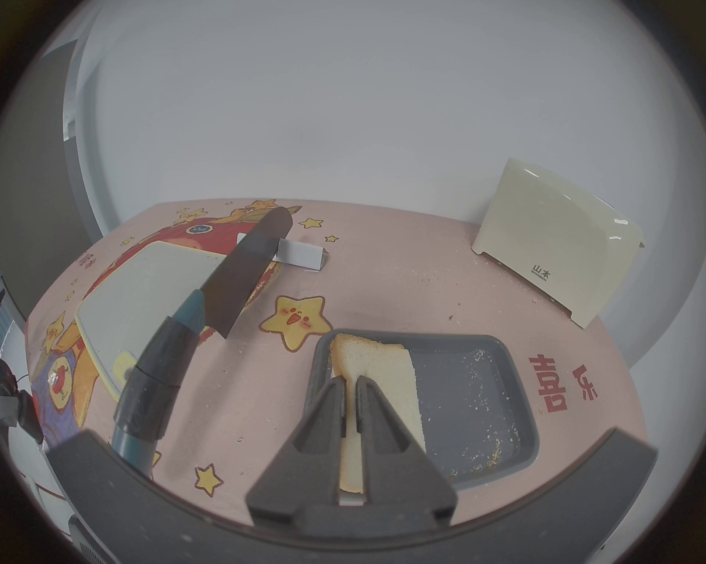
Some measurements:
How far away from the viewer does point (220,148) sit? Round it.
35 cm.
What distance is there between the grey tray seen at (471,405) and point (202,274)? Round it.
29 cm.
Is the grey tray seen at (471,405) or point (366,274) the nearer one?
The grey tray seen at (471,405).
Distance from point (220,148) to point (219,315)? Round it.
47 cm.
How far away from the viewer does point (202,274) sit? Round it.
19 cm.
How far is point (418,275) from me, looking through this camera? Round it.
22 cm.
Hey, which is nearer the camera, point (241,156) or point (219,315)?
Point (219,315).
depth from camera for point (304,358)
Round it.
13 cm.
